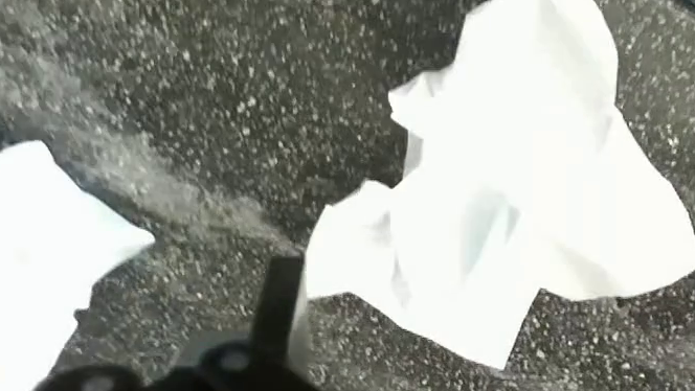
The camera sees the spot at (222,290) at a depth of 44.8 cm.
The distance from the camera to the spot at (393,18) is 36.5 cm.
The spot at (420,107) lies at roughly 37.7 cm from the camera.
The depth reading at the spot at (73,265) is 41.0 cm.
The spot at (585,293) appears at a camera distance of 40.3 cm.
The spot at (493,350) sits 43.5 cm from the camera.
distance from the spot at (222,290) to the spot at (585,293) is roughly 20.3 cm
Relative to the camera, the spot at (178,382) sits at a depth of 11.9 cm.
